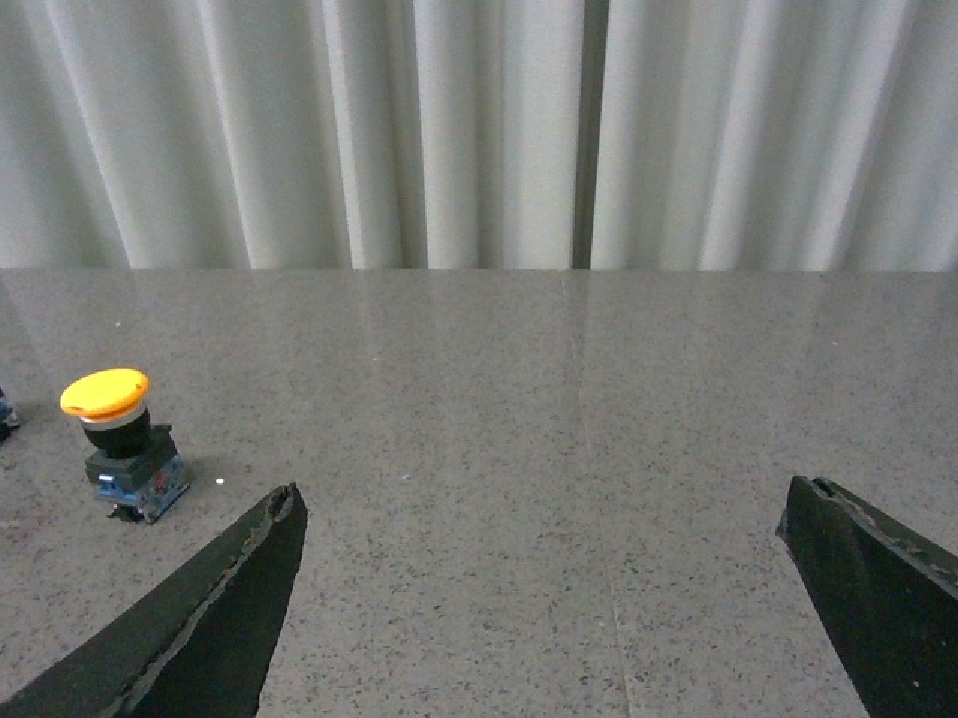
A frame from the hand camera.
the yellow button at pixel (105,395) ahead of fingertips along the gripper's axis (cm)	16.1
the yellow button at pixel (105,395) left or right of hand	left
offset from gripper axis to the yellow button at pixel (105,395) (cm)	18.7 left, 8.4 down
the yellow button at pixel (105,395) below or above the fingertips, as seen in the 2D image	above
